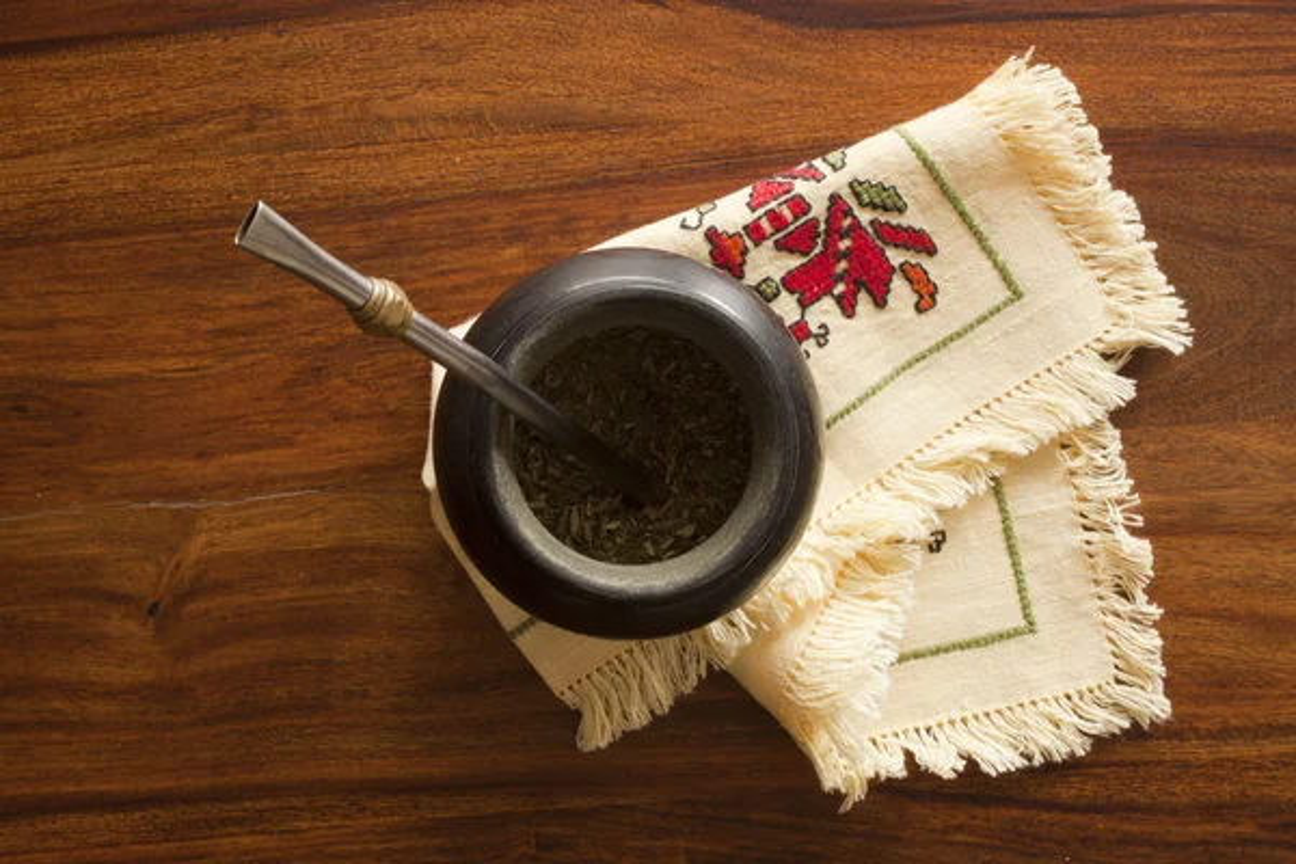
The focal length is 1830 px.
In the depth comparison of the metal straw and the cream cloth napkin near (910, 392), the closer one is the metal straw.
